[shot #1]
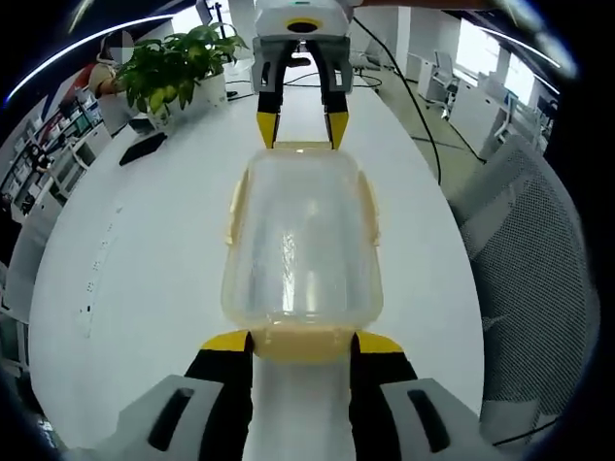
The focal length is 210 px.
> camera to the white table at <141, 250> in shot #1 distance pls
23.4 cm
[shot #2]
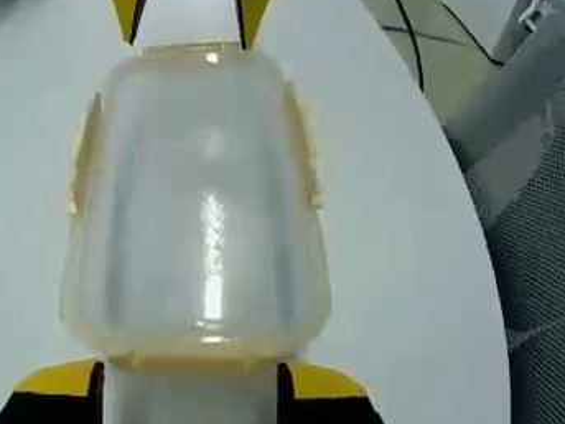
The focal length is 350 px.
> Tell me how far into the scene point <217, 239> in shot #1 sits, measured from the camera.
24.0 cm
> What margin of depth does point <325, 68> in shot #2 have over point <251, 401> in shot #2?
14.8 cm
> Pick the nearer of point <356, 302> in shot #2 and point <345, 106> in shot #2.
Point <356, 302> in shot #2
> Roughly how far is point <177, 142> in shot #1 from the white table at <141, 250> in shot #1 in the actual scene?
31.3 cm
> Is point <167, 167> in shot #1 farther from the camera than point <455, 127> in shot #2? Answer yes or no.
Yes
